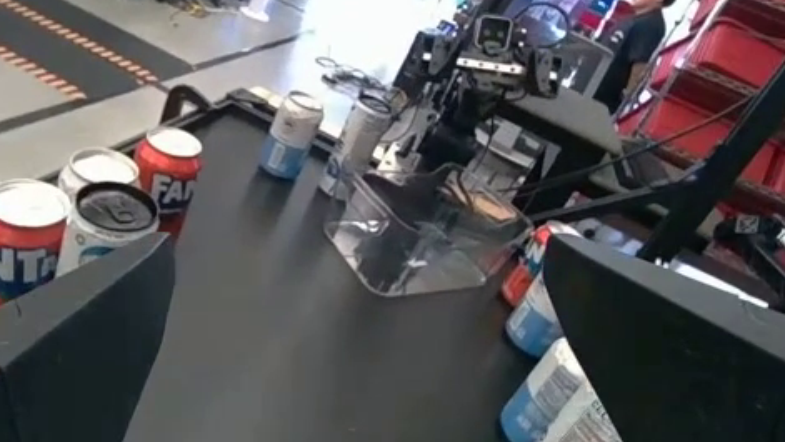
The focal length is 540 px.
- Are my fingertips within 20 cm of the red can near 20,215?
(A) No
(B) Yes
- (A)
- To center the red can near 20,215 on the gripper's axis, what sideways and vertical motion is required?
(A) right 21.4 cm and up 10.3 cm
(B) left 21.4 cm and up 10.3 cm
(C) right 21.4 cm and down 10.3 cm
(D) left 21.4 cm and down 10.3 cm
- (D)
